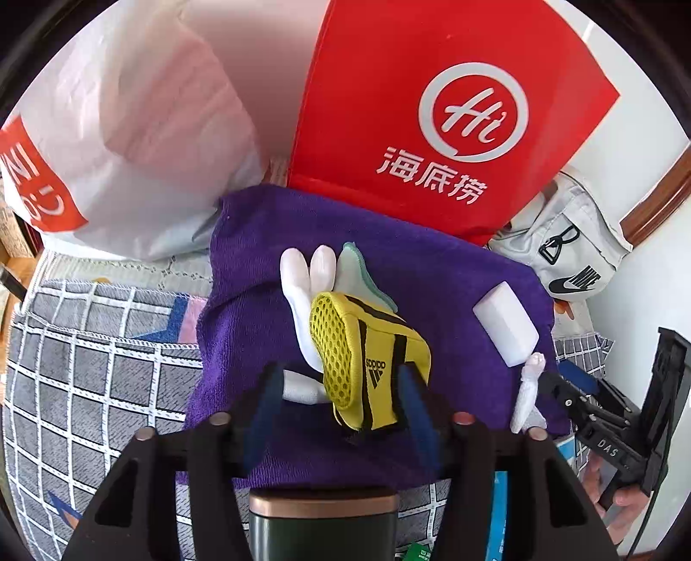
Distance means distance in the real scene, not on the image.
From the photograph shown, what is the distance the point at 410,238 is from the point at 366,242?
1.67 inches

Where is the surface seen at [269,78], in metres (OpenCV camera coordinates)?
(-0.064, -0.200, 0.170)

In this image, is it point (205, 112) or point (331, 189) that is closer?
point (205, 112)

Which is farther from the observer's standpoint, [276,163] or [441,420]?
[276,163]

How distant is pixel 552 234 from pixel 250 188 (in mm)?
337

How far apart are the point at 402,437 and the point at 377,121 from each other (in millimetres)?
223

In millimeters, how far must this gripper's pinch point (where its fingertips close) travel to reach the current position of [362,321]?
29

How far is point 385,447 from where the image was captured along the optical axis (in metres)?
0.16

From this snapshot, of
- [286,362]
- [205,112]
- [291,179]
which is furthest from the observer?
[291,179]

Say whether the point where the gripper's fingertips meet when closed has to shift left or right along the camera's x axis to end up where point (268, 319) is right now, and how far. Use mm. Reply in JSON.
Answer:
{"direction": "left", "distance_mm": 47}

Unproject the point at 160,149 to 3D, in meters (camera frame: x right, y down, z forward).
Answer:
(-0.089, -0.075, 0.093)

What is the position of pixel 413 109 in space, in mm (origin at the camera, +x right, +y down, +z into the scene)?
(47, -126, 137)

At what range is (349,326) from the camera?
121mm

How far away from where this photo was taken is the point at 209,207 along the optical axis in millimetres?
159

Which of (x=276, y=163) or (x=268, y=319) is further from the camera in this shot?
(x=276, y=163)

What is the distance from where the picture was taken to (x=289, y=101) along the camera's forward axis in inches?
7.53

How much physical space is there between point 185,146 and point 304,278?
0.354 ft

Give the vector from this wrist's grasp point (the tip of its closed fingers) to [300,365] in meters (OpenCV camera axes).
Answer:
(-0.026, 0.007, 0.036)

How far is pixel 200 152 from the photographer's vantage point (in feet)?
0.40

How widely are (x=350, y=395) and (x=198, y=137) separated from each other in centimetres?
15.9

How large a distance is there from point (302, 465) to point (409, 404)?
0.07 metres

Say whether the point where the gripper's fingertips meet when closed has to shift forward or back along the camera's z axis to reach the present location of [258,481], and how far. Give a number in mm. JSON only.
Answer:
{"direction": "back", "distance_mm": 25}

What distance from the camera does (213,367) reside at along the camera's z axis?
5.48 inches

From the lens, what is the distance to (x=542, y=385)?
0.17 meters

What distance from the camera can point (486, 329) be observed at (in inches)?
9.83

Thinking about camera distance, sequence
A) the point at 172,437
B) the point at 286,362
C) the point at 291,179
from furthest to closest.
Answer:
the point at 291,179 > the point at 286,362 > the point at 172,437

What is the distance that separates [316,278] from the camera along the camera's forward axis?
0.17 metres
